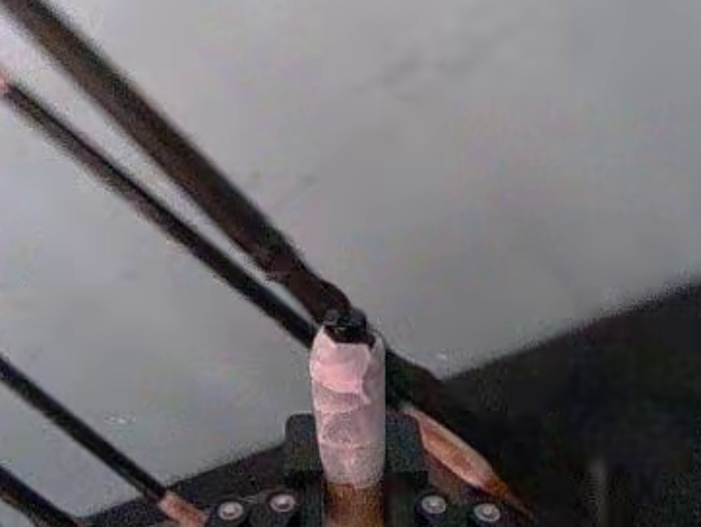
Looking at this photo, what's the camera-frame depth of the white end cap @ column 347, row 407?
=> 140 mm
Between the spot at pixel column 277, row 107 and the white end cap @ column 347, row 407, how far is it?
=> 272 mm
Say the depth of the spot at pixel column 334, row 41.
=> 355 mm
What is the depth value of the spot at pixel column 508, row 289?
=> 433 mm
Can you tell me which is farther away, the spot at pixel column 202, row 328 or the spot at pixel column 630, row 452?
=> the spot at pixel column 202, row 328
